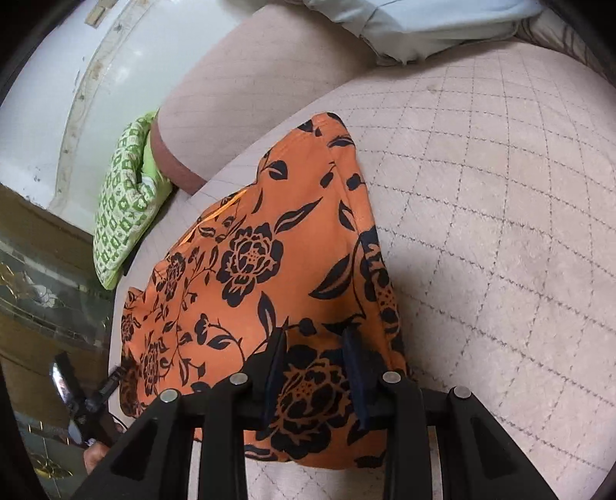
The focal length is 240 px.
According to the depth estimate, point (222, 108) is 34 centimetres from the camera.
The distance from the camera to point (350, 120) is 23 centimetres.
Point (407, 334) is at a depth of 13 centimetres.
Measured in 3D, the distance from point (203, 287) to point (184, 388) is 10 centimetres.
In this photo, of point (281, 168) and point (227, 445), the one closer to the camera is point (227, 445).
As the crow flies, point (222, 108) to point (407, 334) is 45 centimetres.
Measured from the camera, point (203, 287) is 22 centimetres away.
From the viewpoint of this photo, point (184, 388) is 18 centimetres away.
